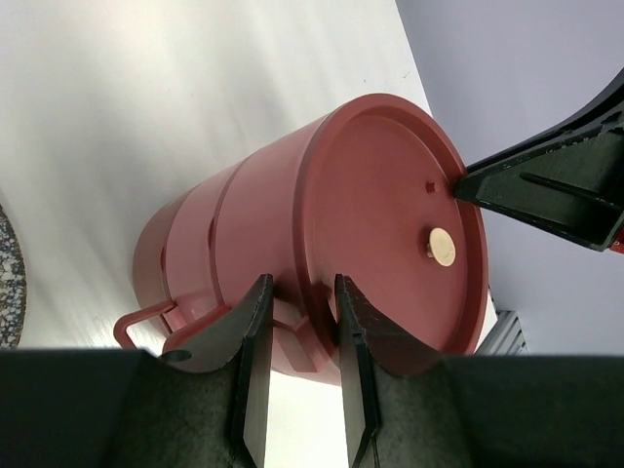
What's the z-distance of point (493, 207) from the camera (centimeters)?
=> 21.8
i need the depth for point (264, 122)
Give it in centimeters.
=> 42.4
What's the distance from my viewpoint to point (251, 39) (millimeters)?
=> 427
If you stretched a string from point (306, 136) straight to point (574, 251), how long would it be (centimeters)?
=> 70.7
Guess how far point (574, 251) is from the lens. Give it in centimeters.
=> 67.3
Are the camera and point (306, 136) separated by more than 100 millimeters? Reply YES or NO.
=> YES
